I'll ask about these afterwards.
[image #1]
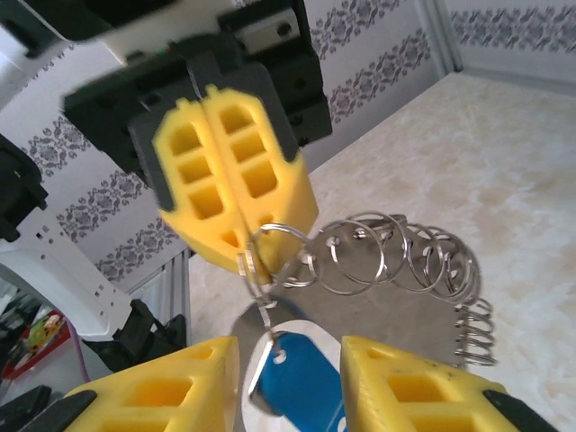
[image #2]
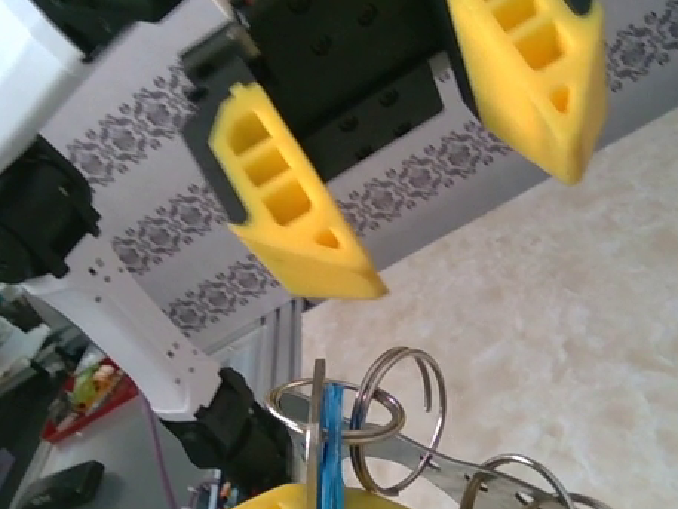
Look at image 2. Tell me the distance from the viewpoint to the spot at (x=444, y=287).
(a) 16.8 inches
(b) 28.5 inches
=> (b) 28.5 inches
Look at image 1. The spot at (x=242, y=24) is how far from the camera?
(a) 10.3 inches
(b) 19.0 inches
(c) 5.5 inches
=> (c) 5.5 inches
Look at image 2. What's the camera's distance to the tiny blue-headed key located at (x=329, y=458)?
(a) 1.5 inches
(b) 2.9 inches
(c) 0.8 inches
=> (b) 2.9 inches
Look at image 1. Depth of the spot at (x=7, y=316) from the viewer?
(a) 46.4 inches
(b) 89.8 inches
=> (a) 46.4 inches
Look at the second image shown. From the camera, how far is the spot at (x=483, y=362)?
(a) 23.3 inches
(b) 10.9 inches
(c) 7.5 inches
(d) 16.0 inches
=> (a) 23.3 inches
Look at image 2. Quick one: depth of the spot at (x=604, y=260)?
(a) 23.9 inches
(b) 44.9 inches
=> (a) 23.9 inches
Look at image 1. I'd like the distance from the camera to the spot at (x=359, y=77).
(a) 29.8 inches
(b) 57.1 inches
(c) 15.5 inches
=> (a) 29.8 inches
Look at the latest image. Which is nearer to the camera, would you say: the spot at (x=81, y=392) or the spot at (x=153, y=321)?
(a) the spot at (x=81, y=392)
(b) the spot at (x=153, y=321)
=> (b) the spot at (x=153, y=321)
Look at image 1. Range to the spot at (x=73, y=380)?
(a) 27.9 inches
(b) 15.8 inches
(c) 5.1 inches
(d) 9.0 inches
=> (a) 27.9 inches
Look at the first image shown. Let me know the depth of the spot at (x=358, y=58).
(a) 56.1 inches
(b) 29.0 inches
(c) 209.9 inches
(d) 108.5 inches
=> (b) 29.0 inches
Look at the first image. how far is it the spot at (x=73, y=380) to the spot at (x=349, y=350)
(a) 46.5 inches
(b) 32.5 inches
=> (b) 32.5 inches
